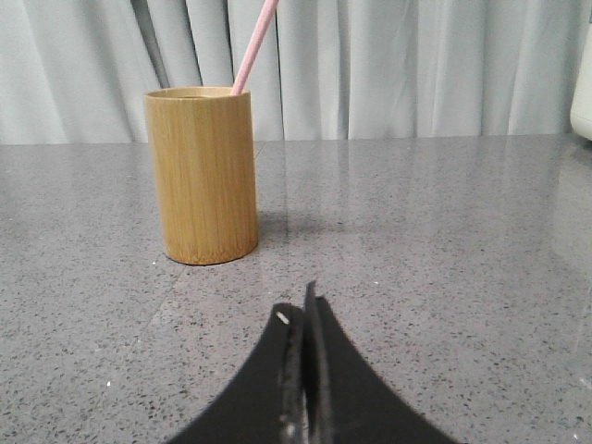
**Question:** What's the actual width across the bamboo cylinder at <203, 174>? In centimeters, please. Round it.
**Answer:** 8 cm

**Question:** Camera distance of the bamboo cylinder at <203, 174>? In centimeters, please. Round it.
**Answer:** 34 cm

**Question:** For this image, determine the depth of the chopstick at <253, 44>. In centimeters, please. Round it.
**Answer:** 32 cm

